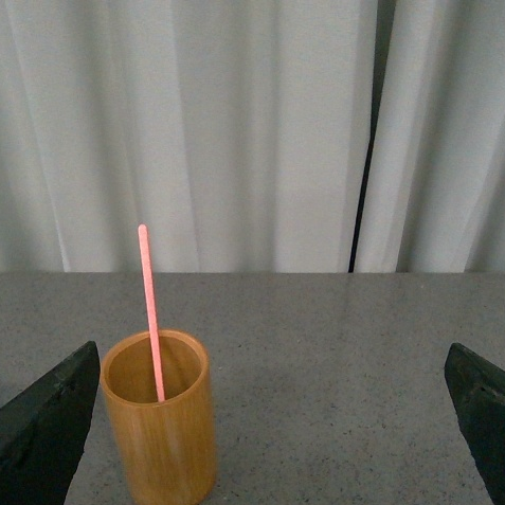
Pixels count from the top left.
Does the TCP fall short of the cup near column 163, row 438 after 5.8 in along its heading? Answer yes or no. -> no
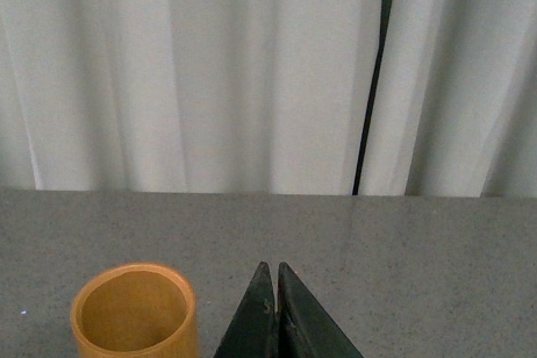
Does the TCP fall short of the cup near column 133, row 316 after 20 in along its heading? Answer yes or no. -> no
